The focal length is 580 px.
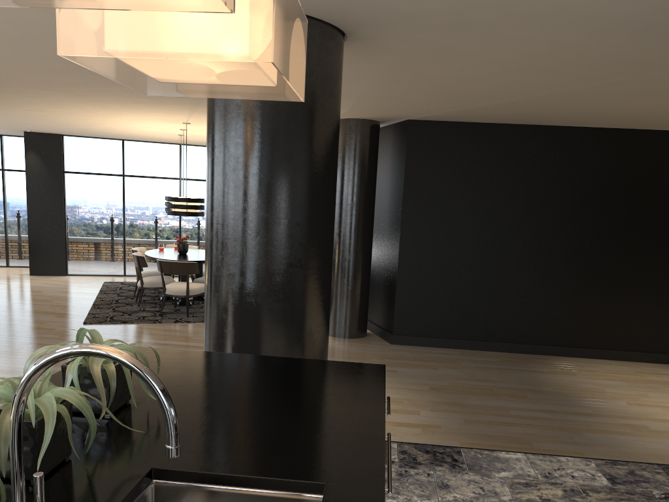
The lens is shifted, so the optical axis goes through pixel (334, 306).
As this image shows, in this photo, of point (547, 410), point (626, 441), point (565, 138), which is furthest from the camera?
point (565, 138)

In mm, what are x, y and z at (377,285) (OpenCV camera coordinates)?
(584, -282, 7746)

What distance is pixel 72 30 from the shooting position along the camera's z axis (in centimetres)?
142

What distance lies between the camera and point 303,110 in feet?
10.9

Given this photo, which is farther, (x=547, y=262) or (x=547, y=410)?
(x=547, y=262)

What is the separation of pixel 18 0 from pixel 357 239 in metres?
6.25

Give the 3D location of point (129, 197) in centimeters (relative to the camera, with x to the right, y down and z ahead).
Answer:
(-416, -220, 1168)

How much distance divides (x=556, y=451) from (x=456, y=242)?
10.9ft

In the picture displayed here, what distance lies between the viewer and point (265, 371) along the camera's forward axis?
221 cm

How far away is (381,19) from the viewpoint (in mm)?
3224

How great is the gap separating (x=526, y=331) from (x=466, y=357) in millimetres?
924

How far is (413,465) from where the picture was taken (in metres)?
3.40

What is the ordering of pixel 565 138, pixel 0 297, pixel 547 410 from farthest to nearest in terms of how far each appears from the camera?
pixel 0 297
pixel 565 138
pixel 547 410

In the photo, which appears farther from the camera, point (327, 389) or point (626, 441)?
point (626, 441)

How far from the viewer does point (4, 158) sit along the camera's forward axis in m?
12.0

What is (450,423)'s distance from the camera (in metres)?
4.69

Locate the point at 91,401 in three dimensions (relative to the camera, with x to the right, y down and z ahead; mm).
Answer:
(-708, 277, 1679)

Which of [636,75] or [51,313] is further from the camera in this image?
[51,313]

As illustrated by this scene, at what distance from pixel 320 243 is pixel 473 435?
79.9 inches

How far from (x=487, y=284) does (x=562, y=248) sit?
96 cm

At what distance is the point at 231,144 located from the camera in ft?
10.6

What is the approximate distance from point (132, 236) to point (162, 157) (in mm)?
1731

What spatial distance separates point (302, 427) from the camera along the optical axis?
66.4 inches
